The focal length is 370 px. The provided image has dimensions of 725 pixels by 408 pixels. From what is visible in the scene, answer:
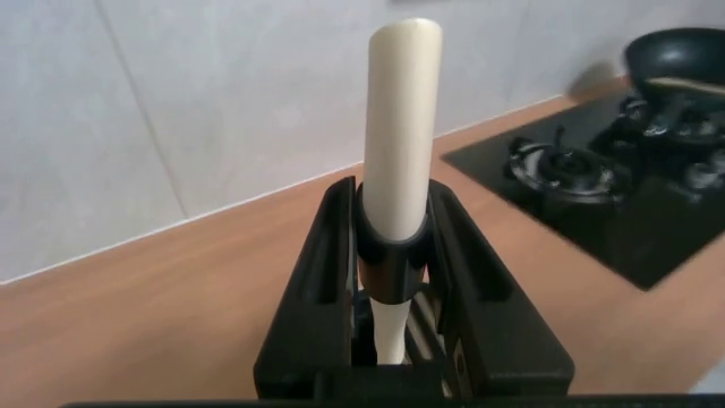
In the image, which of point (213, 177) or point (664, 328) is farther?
point (213, 177)

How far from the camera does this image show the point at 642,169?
694 mm

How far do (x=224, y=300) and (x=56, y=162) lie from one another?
0.282m

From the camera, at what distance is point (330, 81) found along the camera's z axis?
61.3 centimetres

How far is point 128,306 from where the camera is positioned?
466 mm

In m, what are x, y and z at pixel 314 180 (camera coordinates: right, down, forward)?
(-0.089, -0.050, 0.699)

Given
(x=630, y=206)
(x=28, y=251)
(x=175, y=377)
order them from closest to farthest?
(x=175, y=377), (x=28, y=251), (x=630, y=206)

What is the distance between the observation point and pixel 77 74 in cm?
43.3

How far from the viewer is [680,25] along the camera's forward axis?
1.124 meters

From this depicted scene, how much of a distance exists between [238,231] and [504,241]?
412 mm

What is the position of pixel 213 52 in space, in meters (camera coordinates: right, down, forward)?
(-0.201, -0.210, 0.498)

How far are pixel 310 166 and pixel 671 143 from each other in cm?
70.9

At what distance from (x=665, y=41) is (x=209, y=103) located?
3.387 feet

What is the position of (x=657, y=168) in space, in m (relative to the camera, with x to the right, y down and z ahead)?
(0.568, -0.074, 0.697)

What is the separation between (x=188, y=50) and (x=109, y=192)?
23.2cm

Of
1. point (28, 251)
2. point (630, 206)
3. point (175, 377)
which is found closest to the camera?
point (175, 377)

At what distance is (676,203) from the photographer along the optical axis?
24.17 inches

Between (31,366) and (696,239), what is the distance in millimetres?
892

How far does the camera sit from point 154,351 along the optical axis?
0.415 meters

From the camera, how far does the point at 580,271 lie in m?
0.504

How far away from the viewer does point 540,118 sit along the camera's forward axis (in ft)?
2.834

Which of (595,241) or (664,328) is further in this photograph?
(595,241)

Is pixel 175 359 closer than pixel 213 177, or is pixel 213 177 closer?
pixel 175 359
